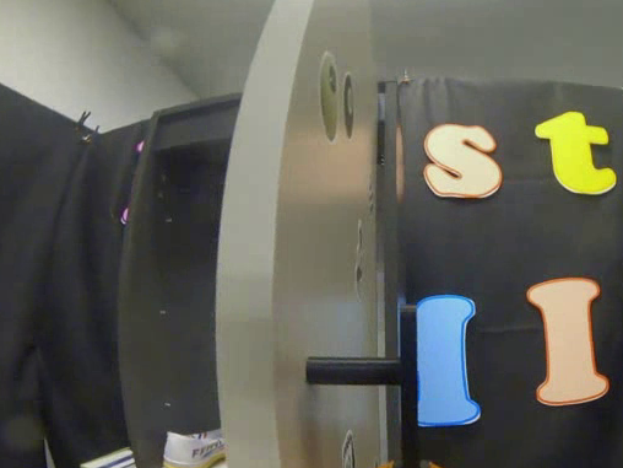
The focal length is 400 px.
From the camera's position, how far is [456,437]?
66.9 cm

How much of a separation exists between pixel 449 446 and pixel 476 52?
1.82m

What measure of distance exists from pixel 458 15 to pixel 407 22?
248 mm

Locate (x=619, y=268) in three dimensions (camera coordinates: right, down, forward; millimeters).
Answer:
(669, 58, 694)

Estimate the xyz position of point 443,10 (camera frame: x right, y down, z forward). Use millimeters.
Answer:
(529, -1315, 1638)

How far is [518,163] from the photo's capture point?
0.84 meters

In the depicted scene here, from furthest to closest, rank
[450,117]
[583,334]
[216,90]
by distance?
[216,90] > [450,117] > [583,334]

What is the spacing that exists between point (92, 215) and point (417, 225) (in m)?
0.96

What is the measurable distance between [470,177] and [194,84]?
2025 mm

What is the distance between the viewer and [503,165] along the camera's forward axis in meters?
0.85

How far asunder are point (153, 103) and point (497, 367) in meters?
2.03

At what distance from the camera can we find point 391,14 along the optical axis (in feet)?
5.66

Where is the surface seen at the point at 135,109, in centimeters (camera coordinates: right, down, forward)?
(-89.4, -72.3, 176.0)

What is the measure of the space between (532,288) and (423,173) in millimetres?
381

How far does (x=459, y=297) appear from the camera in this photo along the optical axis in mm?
774

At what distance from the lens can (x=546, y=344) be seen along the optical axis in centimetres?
68.9

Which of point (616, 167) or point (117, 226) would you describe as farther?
point (117, 226)

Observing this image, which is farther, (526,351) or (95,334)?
(95,334)

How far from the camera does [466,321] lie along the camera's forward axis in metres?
0.75

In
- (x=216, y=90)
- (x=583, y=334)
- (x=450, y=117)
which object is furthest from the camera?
(x=216, y=90)

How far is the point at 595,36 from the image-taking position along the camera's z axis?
139.0 cm

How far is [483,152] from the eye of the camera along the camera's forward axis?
874mm
